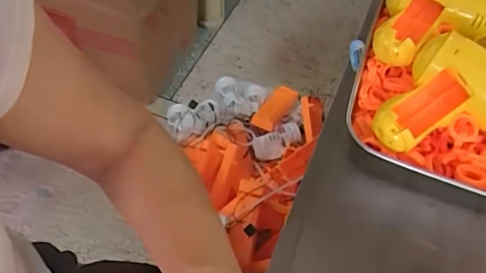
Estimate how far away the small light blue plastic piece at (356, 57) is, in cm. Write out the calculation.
Edges: (358, 39), (354, 71)
Physical size ≈ 3.6 cm
Apparent size = √((358 − 354)² + (71 − 39)²) = 32 px
Focal length ≈ 460 px
Distance from the camera = focal length × physical size / apparent size = 460 × 3.6 / 32 = 51.8 cm
